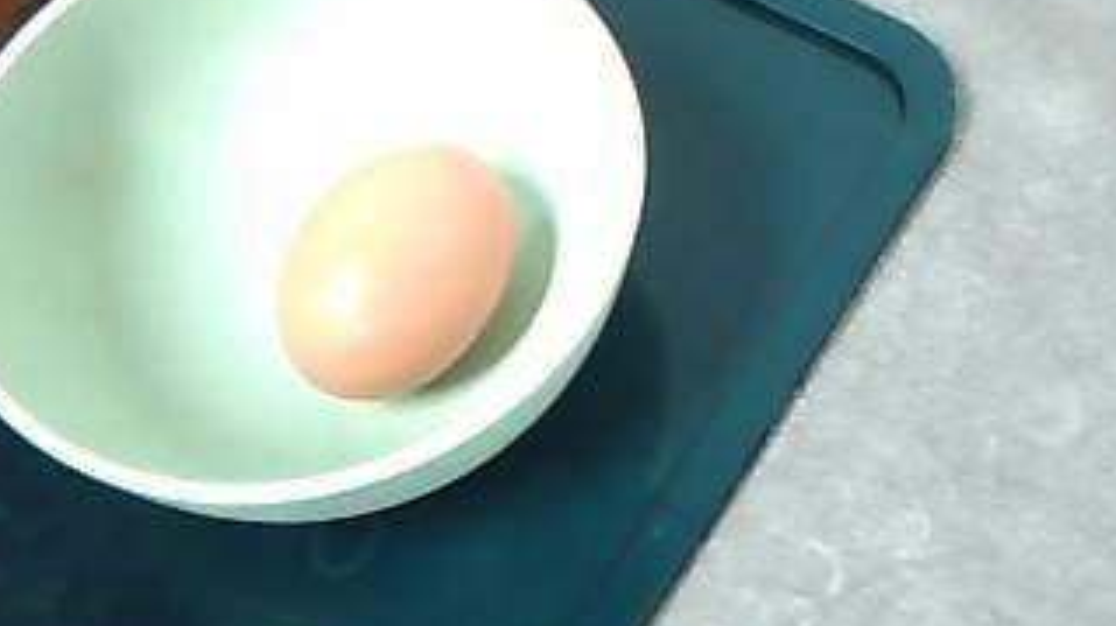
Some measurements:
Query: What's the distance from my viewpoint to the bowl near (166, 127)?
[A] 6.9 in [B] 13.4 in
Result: [B]
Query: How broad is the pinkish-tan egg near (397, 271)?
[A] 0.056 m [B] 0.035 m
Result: [A]
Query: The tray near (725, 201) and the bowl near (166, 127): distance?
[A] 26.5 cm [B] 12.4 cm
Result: [B]
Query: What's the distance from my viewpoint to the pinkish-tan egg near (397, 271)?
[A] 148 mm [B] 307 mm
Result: [B]
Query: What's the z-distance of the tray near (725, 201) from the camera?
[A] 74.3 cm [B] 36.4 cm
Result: [B]
